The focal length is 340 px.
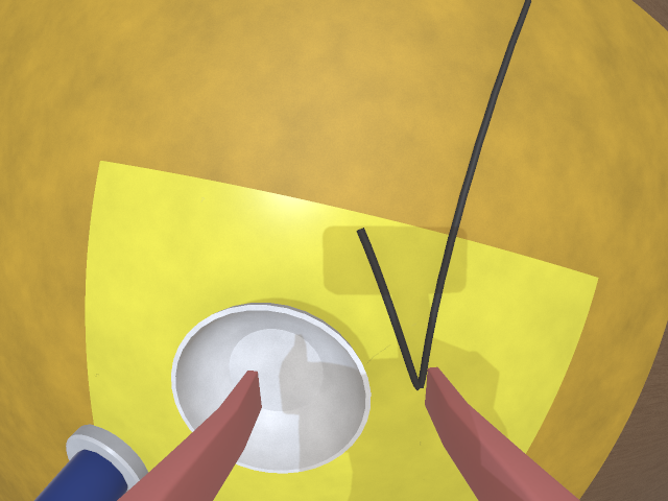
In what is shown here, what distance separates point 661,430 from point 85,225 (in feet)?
9.092

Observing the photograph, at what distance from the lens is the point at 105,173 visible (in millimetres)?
197

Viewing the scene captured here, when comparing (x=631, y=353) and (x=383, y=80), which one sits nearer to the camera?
(x=383, y=80)

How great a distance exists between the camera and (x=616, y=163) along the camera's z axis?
20.6cm

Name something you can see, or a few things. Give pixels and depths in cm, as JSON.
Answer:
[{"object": "bowl", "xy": [291, 382], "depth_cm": 21.5}]

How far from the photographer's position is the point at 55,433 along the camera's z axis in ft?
0.747

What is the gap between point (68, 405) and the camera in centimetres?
22.2

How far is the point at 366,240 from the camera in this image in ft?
0.665

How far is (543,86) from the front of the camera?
7.75 inches

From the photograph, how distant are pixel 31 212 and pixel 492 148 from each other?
362 mm

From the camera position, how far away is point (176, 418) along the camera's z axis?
22.3 cm

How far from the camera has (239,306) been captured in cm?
16.9

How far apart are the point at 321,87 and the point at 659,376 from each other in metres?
2.152

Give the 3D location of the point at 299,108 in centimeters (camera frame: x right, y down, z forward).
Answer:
(-2.2, -9.0, 19.7)

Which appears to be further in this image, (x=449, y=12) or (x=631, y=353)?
(x=631, y=353)

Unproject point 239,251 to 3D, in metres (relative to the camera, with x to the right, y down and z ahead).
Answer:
(-0.060, 0.000, 0.207)

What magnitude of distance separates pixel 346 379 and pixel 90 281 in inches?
7.91
